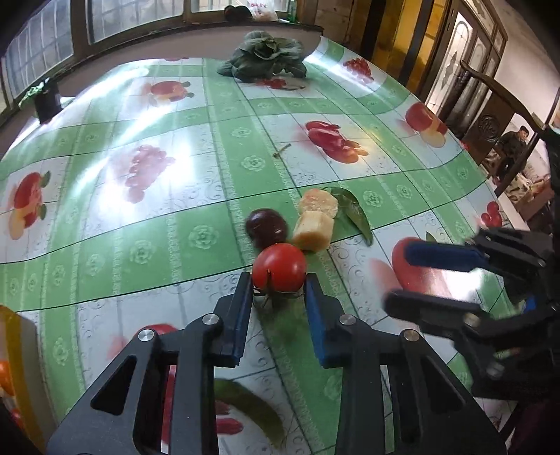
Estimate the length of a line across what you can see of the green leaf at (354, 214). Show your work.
Actual size: about 5.7 cm
Endpoints: (334, 186), (373, 241)
Apparent size = sqrt((373 - 334)^2 + (241 - 186)^2) = 67 px
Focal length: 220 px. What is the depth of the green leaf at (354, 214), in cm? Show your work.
Distance from the camera = focal length * actual size / apparent size = 220 * 5.7 / 67 = 18.7 cm
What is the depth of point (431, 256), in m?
0.114
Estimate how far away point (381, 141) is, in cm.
25.7
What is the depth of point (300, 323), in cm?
12.5
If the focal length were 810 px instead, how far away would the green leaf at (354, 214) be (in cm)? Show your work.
Distance from the camera = focal length * actual size / apparent size = 810 * 5.7 / 67 = 68.9 cm
